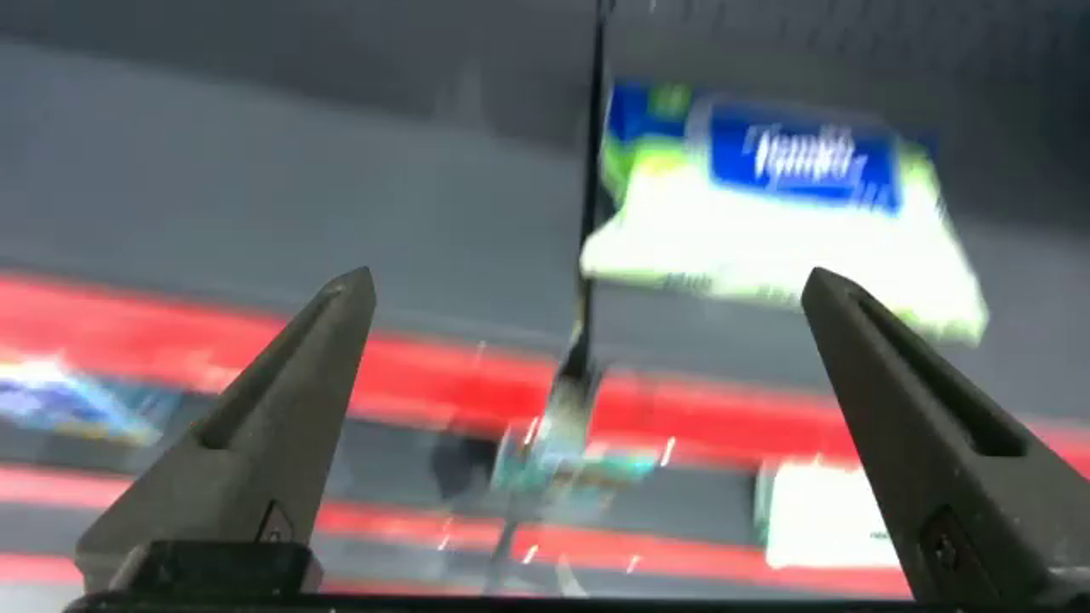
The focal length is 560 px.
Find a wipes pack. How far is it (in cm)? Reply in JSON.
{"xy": [784, 203], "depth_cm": 26.3}
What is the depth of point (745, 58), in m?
0.402
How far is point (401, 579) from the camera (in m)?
0.847
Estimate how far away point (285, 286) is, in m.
0.253
